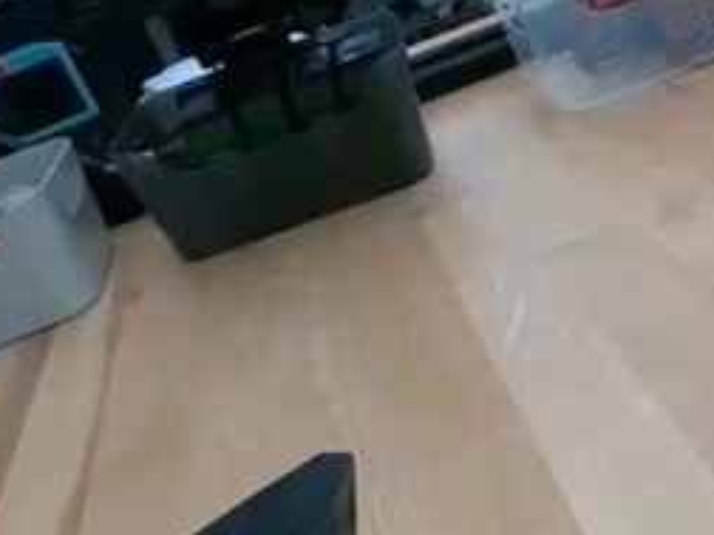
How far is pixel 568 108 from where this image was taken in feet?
1.976

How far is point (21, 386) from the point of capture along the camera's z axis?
1.771ft

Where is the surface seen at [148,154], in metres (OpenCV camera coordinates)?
(-0.124, -0.068, 0.581)

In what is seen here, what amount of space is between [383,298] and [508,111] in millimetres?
234

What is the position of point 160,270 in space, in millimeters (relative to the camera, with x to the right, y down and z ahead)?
(-127, 3, 621)

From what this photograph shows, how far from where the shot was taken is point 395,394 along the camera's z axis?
0.389 metres

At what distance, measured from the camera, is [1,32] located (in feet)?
9.255

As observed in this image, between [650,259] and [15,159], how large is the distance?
471 millimetres

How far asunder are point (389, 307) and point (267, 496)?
1.215ft

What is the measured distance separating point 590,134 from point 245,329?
0.240 meters

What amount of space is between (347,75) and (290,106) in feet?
0.131

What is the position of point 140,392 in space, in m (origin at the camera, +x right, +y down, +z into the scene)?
(-0.110, 0.065, 0.481)

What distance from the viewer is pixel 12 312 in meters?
0.593

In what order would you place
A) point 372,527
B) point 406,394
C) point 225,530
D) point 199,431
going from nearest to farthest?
point 225,530, point 372,527, point 406,394, point 199,431

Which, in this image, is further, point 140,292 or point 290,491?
point 140,292

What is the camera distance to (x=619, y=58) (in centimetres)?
57.8

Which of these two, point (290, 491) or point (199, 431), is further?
point (199, 431)

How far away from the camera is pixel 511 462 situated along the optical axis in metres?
0.322

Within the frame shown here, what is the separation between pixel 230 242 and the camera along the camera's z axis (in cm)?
60.1

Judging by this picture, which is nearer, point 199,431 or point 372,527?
point 372,527

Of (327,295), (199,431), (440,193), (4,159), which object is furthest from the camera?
(4,159)

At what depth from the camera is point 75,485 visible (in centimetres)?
42.4

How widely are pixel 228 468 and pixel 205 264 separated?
232 mm
